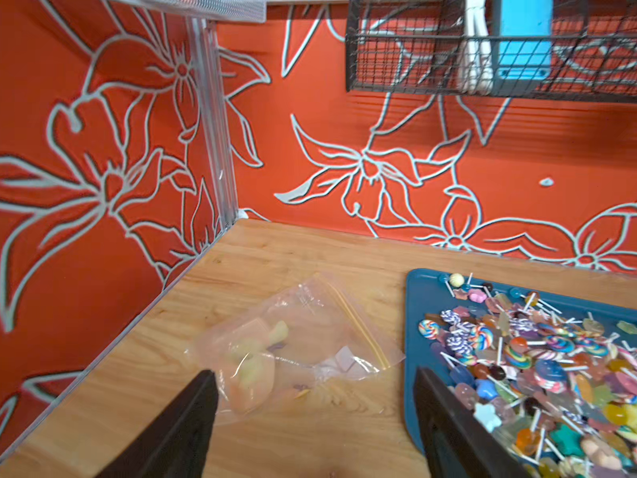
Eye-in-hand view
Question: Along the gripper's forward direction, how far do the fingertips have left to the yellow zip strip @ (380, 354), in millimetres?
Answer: About 156 millimetres

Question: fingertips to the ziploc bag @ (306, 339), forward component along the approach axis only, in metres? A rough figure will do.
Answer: About 0.18 metres

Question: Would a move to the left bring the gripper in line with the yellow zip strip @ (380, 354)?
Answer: Nope

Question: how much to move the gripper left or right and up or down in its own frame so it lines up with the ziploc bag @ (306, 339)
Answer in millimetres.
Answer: 7 millimetres left / 179 millimetres down

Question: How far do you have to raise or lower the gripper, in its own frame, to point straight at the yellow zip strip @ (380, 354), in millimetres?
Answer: 173 millimetres down

